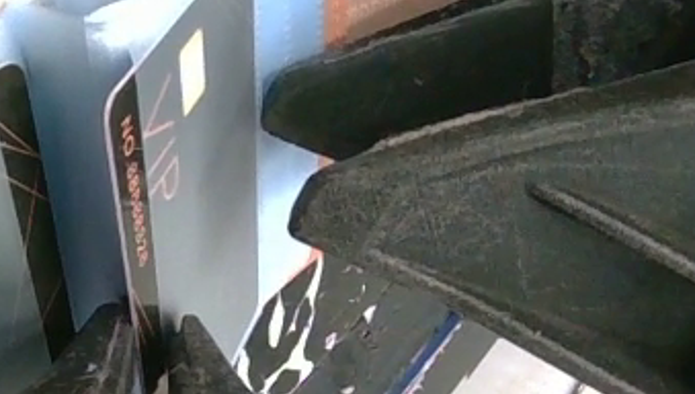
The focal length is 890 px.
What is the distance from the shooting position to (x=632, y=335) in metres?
0.16

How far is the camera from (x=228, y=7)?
0.14 m

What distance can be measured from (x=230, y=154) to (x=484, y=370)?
0.35 metres

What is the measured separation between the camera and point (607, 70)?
18.2 cm

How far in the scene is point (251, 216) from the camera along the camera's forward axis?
6.87 inches

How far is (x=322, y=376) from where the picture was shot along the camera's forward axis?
0.916ft

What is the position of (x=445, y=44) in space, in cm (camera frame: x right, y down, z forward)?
(1.7, -2.8, 17.1)

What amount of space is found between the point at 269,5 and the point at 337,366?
155mm

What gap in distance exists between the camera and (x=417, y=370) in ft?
1.21

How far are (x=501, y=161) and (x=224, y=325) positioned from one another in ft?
0.22

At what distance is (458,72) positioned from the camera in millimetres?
175

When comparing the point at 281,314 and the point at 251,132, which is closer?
the point at 251,132

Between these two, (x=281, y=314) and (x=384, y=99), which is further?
(x=281, y=314)

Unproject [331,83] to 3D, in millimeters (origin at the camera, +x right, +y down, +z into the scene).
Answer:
(-4, -21, 170)

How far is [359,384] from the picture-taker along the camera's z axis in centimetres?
31.3

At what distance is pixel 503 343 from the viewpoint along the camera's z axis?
50.0 cm

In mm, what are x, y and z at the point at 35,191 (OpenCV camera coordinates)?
(-44, -1, 122)

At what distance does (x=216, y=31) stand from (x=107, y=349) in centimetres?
5.3

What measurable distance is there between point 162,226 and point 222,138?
0.02 m

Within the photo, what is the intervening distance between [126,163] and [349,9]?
96 mm
